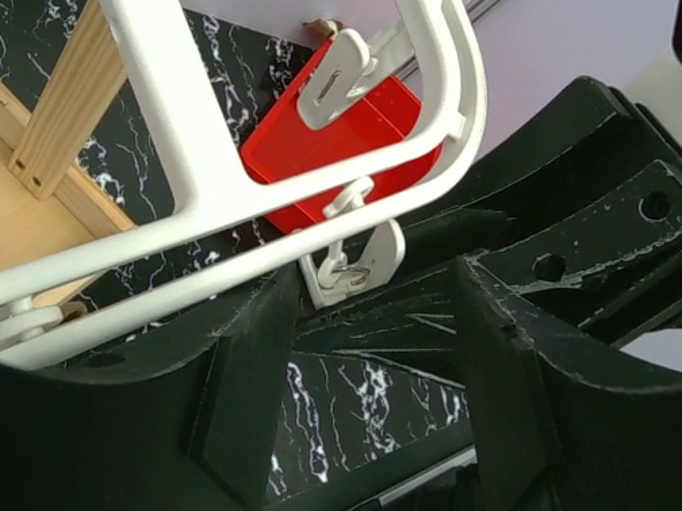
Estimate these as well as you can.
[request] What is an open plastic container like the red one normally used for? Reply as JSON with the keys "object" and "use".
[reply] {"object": "red plastic container", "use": "holding or storing things"}
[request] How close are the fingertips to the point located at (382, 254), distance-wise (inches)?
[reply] 0.7
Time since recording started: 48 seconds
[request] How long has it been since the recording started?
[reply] It has been 48 seconds since the recording started.
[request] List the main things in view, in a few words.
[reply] White frame, red container, wooden pieces, black gripper, marbled surface
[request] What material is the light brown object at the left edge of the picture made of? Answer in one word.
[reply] Wood
